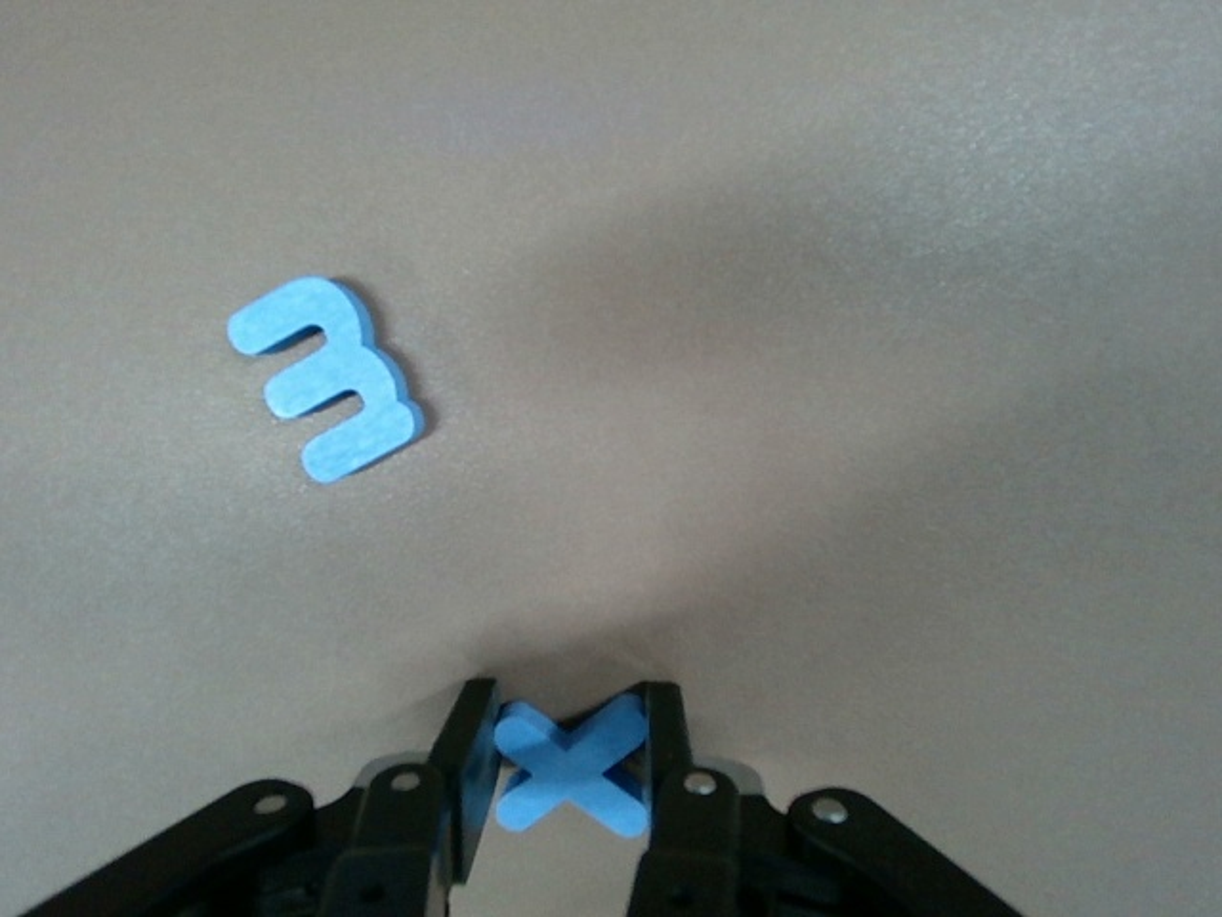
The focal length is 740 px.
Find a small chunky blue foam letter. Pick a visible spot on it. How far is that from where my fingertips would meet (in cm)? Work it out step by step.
Where the fingertips would meet: pixel (570, 746), depth ≈ 16.4 cm
Small chunky blue foam letter: pixel (346, 367), depth ≈ 14.0 cm
Forward = object depth − fingertip depth = 14.0 − 16.4 = -2.4 cm
Right of the fingertips ≈ -4.1 cm
Down from the fingertips ≈ -8.1 cm
Total distance = √(forward² + right² + down²) = √((-2.4)² + (-4.1)² + (-8.1)²) = 9.4 cm
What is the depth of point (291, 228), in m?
0.142
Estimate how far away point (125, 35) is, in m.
0.138
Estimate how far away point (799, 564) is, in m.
0.150
